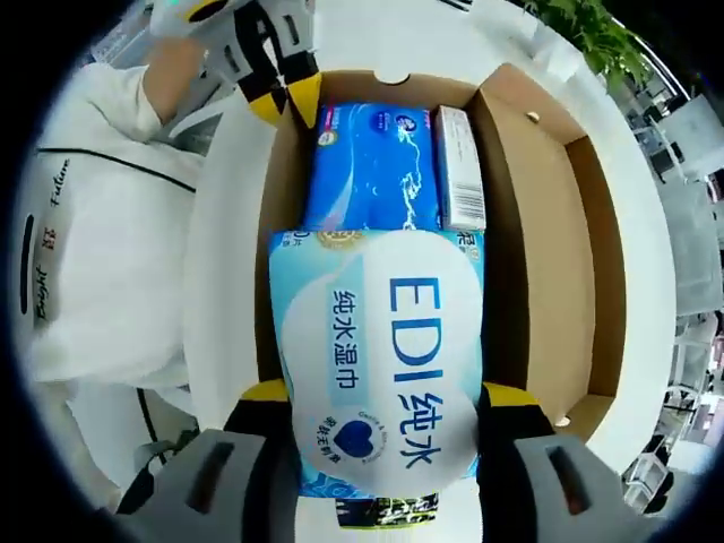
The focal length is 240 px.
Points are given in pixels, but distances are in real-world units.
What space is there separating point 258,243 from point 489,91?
219mm

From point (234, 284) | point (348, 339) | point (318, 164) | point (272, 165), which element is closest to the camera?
point (348, 339)

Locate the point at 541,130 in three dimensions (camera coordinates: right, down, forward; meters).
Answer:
(0.169, -0.154, 0.175)

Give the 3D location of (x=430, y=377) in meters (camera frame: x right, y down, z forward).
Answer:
(0.017, 0.035, 0.075)

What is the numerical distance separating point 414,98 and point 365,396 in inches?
8.51

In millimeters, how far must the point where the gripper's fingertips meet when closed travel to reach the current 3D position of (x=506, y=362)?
72

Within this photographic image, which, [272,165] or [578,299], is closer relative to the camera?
[272,165]

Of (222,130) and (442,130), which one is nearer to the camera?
(442,130)

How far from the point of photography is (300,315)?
0.244 ft

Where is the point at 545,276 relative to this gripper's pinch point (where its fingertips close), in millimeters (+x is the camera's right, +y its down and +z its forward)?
(100, -55, 7)

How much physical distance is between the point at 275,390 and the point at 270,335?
4.5 centimetres

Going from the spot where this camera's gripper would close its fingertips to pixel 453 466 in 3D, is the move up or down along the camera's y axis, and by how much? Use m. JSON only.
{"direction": "down", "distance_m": 0.021}

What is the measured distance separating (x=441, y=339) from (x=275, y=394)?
0.068 m

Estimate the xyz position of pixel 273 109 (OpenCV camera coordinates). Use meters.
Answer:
(-0.081, -0.124, 0.132)

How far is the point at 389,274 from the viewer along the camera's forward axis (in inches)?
3.16

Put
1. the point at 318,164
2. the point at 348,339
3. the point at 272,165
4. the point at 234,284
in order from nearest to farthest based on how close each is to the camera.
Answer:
1. the point at 348,339
2. the point at 272,165
3. the point at 318,164
4. the point at 234,284

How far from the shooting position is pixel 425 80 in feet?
0.472

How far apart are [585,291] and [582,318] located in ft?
0.090

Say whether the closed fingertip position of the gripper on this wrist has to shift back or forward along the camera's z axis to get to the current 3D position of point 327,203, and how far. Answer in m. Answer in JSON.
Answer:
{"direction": "forward", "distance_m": 0.023}

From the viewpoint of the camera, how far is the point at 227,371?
0.184 m

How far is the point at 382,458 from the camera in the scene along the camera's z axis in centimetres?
6.7

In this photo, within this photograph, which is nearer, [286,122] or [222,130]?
[286,122]

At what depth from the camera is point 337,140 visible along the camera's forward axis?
0.156 metres

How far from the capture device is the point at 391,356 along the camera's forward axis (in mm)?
75

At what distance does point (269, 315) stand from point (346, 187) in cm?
9.5

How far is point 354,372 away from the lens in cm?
7.3

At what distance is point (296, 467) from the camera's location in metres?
0.062
